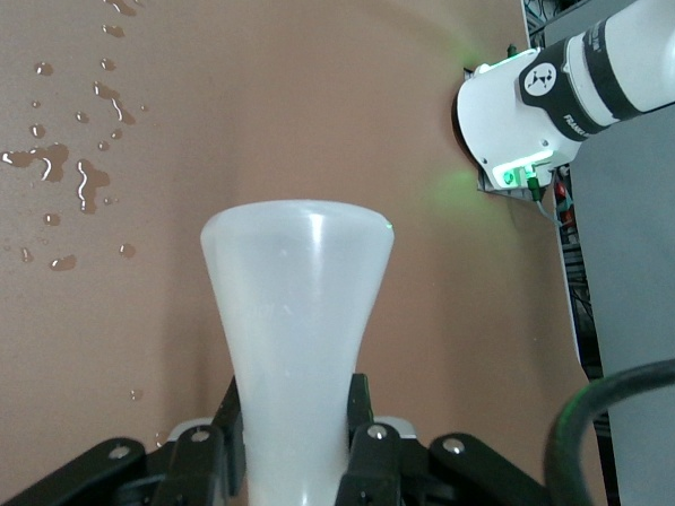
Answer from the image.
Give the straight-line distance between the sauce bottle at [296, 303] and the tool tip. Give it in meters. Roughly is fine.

0.05

